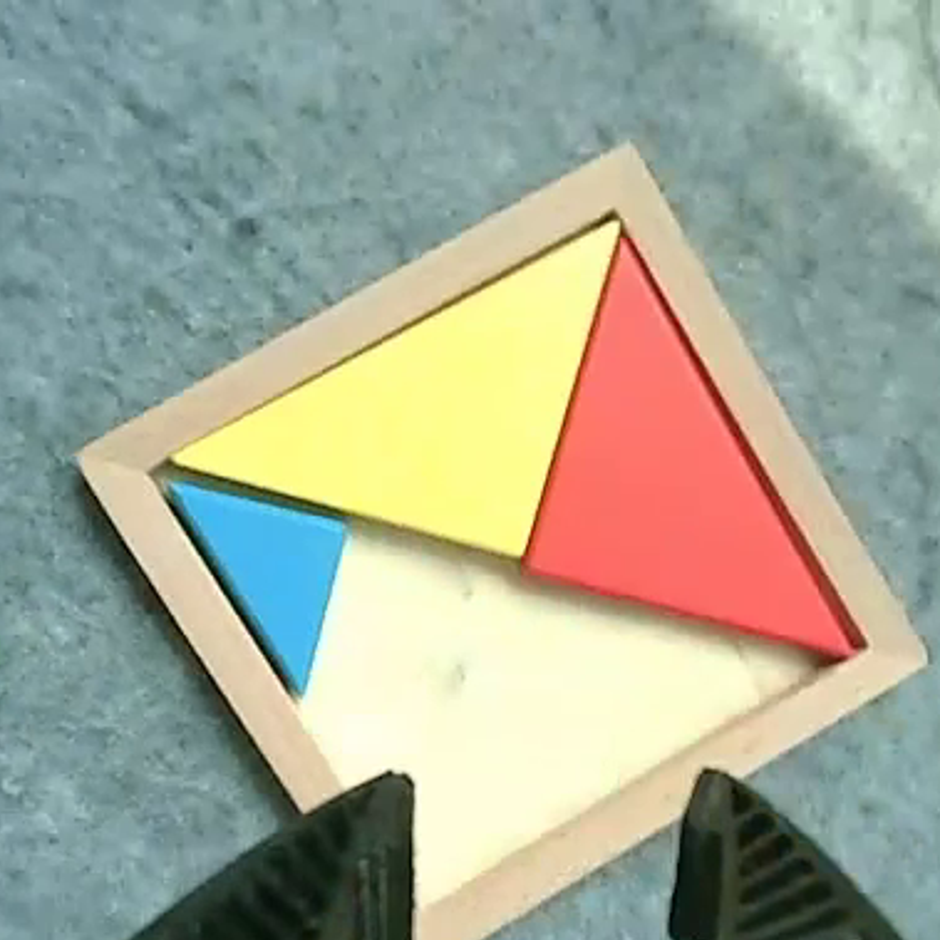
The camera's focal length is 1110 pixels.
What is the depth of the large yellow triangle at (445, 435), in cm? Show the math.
Real size ~ 4.7 cm
Opposite edges: (392, 337), (512, 560)
Size in pixels = sqrt((512 - 392)**2 + (560 - 337)**2) = 253 px
Depth = focal length * real size / size in pixels = 1110 * 4.7 / 253 = 20.6 cm
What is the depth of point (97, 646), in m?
0.214
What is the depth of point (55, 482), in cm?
21.2
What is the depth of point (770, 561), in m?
0.218
